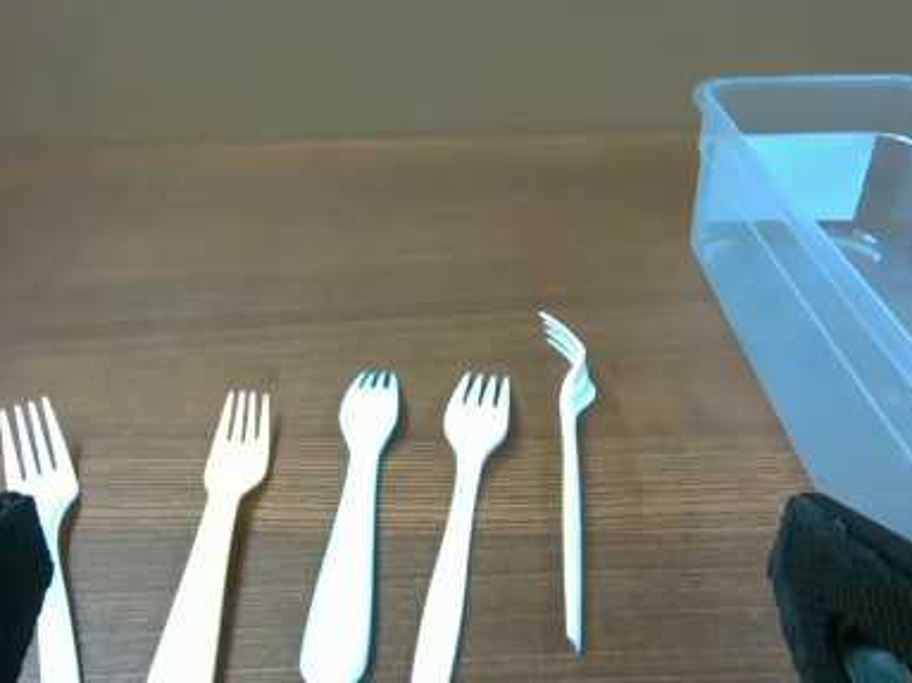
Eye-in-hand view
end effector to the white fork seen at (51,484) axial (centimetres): 18
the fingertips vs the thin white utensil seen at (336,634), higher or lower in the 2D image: higher
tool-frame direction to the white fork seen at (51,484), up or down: down
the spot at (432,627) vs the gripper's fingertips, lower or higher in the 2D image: lower
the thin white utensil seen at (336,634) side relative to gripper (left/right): left
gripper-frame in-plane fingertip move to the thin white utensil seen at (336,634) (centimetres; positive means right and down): -3, 16
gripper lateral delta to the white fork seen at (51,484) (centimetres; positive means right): -15
